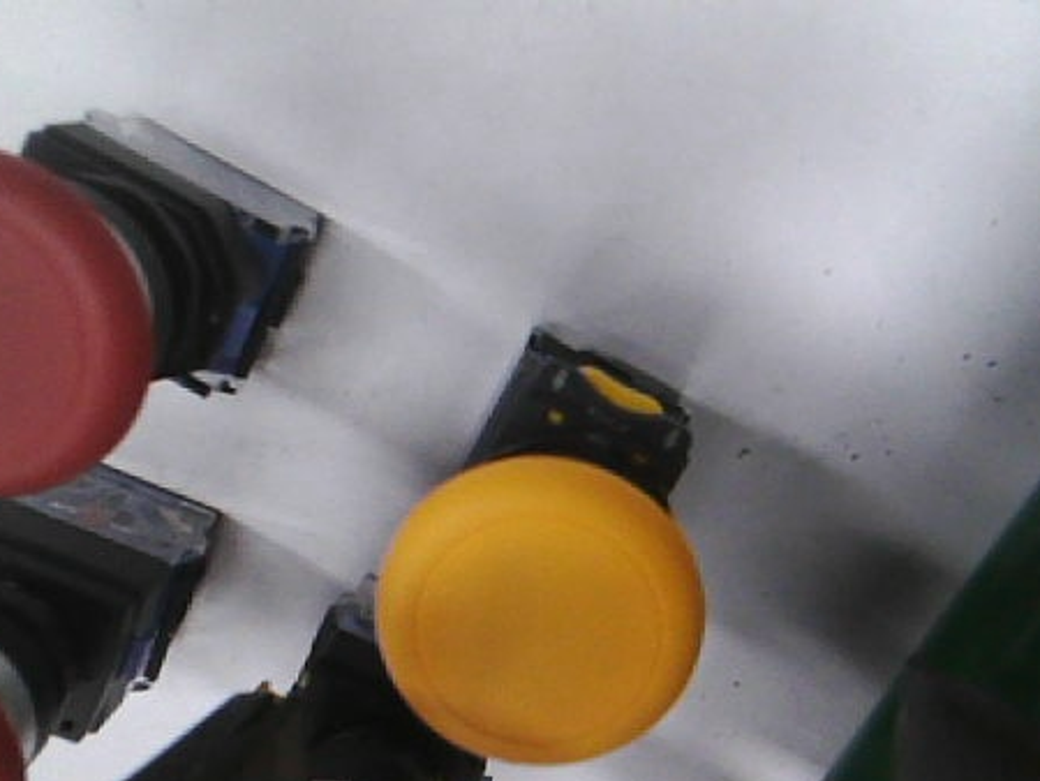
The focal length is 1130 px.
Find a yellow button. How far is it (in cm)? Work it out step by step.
Position in the image: (539, 590)
Endpoints: (377, 608), (703, 608)
Size in the image = 703 - 377 = 326 px
Physical size ≈ 3.8 cm
Distance from the camera = focal length × physical size / size in the image = 1130 × 3.8 / 326 = 13.2 cm
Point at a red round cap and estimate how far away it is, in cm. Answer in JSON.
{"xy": [1, 299], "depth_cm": 12.0}
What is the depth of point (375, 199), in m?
0.190
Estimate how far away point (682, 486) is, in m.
0.205
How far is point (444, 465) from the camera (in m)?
0.205
